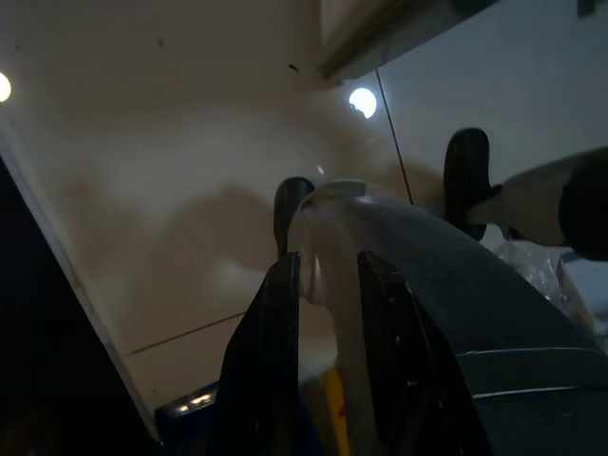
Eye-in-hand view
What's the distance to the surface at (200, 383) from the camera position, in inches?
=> Close to 26.2 inches.
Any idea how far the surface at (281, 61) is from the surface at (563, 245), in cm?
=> Roughly 44.0 centimetres.
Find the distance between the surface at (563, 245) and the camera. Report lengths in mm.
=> It's about 413 millimetres away.
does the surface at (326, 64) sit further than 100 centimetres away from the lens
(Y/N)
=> N.
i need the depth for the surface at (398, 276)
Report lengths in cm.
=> Somewhere near 9.7 centimetres.
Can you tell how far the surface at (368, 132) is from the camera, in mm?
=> Around 621 millimetres.
